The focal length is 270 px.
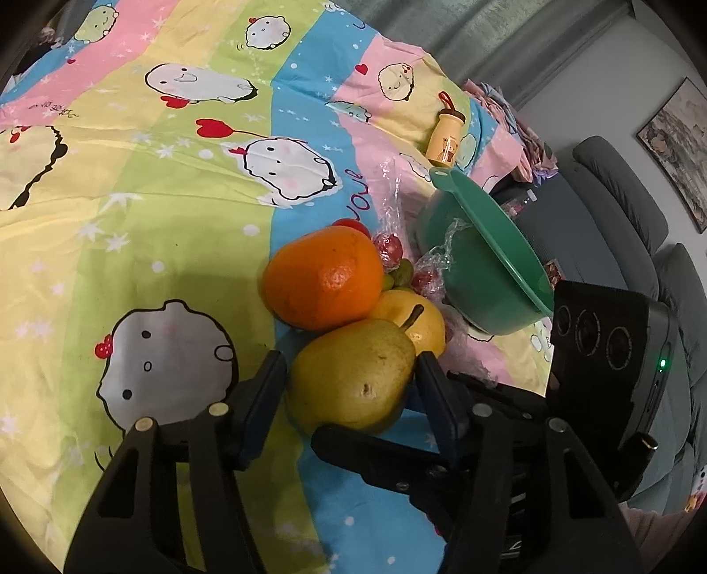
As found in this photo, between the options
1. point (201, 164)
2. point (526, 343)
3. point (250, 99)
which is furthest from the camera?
point (526, 343)

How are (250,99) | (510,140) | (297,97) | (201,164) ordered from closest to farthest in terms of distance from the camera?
(201,164)
(250,99)
(297,97)
(510,140)

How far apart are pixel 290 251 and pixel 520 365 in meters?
0.31

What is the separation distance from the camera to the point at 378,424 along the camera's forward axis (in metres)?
0.10

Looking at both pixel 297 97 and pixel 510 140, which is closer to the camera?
pixel 297 97

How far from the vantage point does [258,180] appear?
0.20 meters

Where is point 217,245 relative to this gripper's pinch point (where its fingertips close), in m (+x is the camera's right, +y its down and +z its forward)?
(-0.085, -0.061, 0.021)

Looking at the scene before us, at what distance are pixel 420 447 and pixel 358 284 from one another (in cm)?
11.3

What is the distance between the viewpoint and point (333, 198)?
0.817 feet

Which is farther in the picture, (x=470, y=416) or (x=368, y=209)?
(x=368, y=209)

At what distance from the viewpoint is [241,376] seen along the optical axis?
0.400 ft

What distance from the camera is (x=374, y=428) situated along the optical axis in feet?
0.33

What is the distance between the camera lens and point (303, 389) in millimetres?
104

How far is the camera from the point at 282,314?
0.448 feet

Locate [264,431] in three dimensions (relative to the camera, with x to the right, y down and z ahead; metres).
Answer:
(-0.032, 0.050, 0.081)

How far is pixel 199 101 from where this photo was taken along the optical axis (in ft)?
0.70

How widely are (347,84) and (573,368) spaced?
0.55 metres

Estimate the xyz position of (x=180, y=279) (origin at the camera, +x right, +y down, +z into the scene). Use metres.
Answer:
(-0.096, -0.005, 0.127)

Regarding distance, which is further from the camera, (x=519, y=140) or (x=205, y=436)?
(x=519, y=140)

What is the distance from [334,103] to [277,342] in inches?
19.14

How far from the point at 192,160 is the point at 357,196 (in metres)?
0.17

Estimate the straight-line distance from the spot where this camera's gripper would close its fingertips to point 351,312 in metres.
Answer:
0.02

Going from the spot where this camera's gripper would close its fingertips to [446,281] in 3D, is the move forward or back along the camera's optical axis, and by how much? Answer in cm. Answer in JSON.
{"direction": "forward", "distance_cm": 10.6}

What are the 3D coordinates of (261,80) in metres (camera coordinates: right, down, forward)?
(-0.163, -0.365, 0.349)

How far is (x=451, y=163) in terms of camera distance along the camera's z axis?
53.1cm

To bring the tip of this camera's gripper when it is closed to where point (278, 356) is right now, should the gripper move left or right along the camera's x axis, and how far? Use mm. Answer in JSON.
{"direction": "left", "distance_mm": 32}

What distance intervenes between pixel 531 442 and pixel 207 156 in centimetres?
26.8
